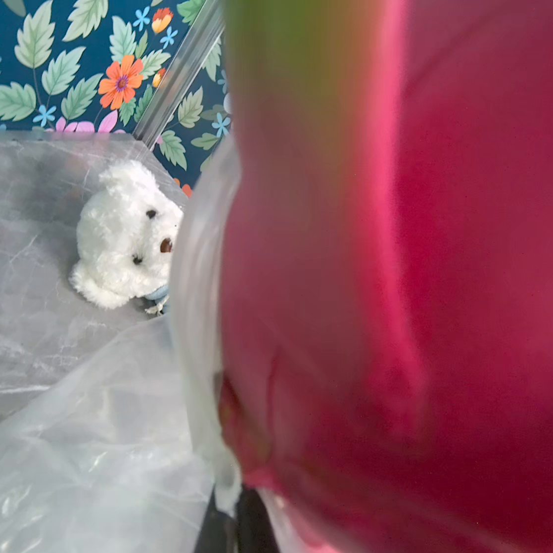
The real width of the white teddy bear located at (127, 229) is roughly 95 mm.
